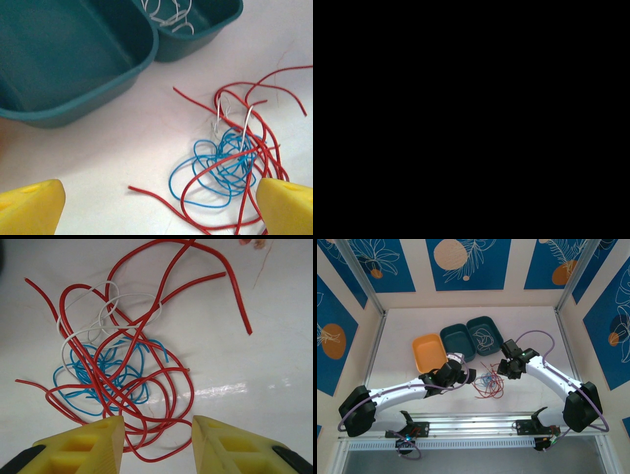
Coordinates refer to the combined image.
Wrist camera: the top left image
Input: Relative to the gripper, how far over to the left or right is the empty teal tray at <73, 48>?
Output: Left: 10.3 centimetres
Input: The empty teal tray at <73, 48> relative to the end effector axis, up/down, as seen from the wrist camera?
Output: Up: 4.6 centimetres
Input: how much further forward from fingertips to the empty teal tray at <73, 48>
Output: 17.3 centimetres
